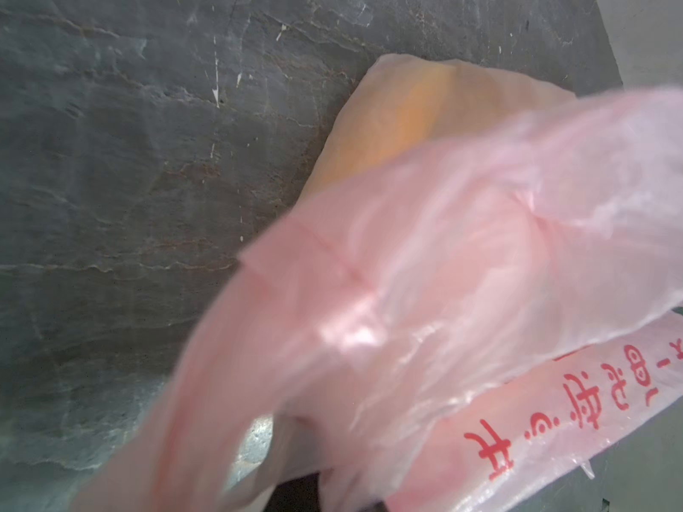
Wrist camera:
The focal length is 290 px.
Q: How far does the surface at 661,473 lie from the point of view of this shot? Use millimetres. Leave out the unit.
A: 590
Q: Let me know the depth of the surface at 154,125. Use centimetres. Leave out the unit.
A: 9.8
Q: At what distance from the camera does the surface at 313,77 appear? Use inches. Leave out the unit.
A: 5.3
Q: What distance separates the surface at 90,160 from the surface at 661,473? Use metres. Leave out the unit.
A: 0.940
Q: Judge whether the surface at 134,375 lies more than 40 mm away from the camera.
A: Yes
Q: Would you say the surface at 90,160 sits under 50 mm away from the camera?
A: No
